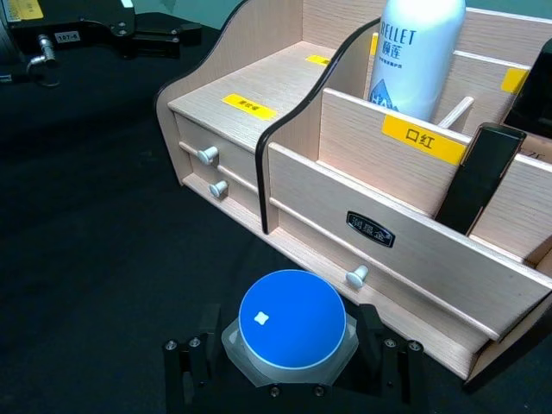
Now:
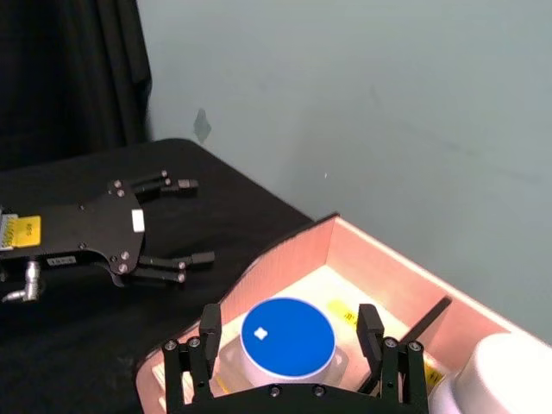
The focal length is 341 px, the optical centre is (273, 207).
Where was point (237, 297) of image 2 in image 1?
[227, 48]
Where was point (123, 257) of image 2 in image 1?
[121, 25]
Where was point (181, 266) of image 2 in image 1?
[173, 32]
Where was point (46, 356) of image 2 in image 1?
[76, 159]
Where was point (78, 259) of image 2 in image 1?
[81, 36]
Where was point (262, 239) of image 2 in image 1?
hidden
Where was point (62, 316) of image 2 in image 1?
[81, 137]
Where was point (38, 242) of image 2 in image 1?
[42, 16]
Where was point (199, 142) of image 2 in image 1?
[171, 13]
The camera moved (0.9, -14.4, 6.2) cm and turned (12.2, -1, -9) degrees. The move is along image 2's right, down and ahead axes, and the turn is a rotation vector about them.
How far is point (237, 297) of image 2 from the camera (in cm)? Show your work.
Match in image 1: (227, 48)
Lens distortion: small
Corrected for the turn = (227, 48) rotated by (-12.2, 1, 9) degrees = (254, 125)
Shift in y = 125 - 297 = -172 px
Pixels from centre = 125 - 207 = -82 px
Depth = (focal length * move down - pixels from centre * move ahead) / shift = (341 * (-14.4) - (-82) * 6.2) / (-172) = (-4910.4 - (-508.4)) / (-172) = -4402 / (-172) = 25.6 cm
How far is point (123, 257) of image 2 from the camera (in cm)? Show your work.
Match in image 1: (121, 25)
Lens distortion: small
Corrected for the turn = (121, 25) rotated by (-12.2, 1, 9) degrees = (163, 92)
Shift in y = 92 - 257 = -165 px
Pixels from centre = 92 - 207 = -115 px
Depth = (focal length * move down - pixels from centre * move ahead) / shift = (341 * (-14.4) - (-115) * 6.2) / (-165) = (-4910.4 - (-713)) / (-165) = -4197.4 / (-165) = 25.4 cm
